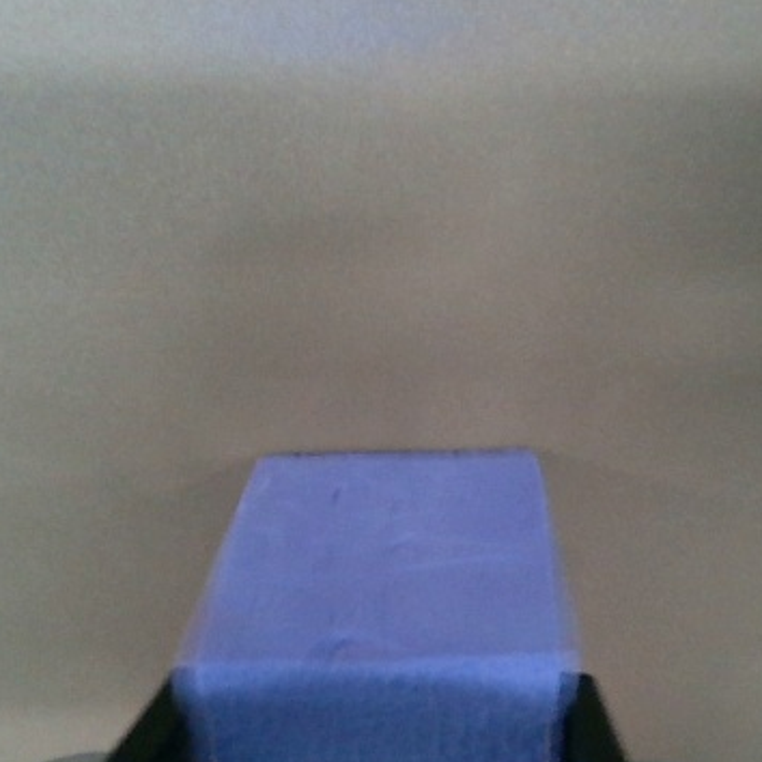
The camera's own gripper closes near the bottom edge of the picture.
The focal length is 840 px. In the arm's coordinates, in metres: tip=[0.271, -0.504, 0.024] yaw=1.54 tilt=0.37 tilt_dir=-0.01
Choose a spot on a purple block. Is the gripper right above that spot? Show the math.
Purple block: pixel (384, 603)
Spot straight below the gripper: (382, 733)
Gap right in the image ≈ 0.003 m
Gap up in the image ≈ 0.042 m
Image right, in the arm's axes = (cos(yaw), sin(yaw)) = (cos(1.54), sin(1.54)) = (0.031, 1.000)
Image up, in the arm's axes = (-sin(yaw), cos(yaw)) = (-1.000, 0.031)
Move = gap right × image right + gap up × image up = 0.003 × (0.031, 1.000) + 0.042 × (-1.000, 0.031) = (-0.042, 0.004) m
Target = tip + move = (0.271, -0.504) + (-0.042, 0.004) = (0.229, -0.500) m
Distance to move = √((-0.042)² + 0.004²) = 0.042 m
Lined up (within 0.02 m)? 0.042 ≥ 0.02, so no
